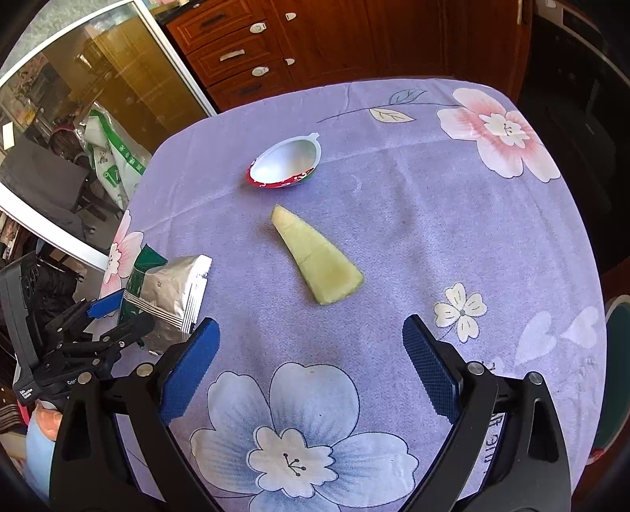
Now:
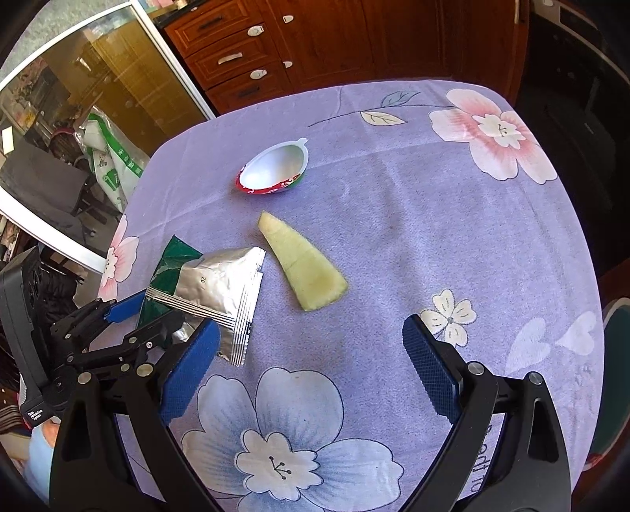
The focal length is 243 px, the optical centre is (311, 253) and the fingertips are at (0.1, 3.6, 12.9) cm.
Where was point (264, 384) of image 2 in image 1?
[277, 380]
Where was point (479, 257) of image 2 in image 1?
[488, 253]
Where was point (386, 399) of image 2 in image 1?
[401, 391]
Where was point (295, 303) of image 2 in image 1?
[309, 297]
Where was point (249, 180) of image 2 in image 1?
[260, 174]
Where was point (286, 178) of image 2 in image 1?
[298, 173]
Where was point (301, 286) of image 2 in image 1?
[316, 280]
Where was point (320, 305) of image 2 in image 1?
[336, 298]
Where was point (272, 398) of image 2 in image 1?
[287, 394]
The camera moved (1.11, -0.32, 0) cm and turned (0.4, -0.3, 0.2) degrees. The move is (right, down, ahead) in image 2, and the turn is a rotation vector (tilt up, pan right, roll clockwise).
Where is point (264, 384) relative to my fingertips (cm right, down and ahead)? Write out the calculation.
In image 1: (277, 380)
Lens distortion: too large to triangulate
Estimated depth ≈ 14.8 cm
Right of the camera ≈ -3.3 cm
Down from the camera ≈ 9.1 cm
From the fingertips = (right, down, depth) - fingertips = (-3.3, 9.1, 14.8) - (0.1, 3.6, 12.9) = (-3.4, 5.5, 1.9) cm
Between the fingers? no
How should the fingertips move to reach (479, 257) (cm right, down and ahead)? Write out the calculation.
In image 1: (488, 253)
Lens distortion: too large to triangulate
Estimated depth ≈ 14.4 cm
Right of the camera ≈ 12.1 cm
Down from the camera ≈ 0.3 cm
From the fingertips = (right, down, depth) - fingertips = (12.1, 0.3, 14.4) - (0.1, 3.6, 12.9) = (12.0, -3.3, 1.5) cm
Between the fingers? no
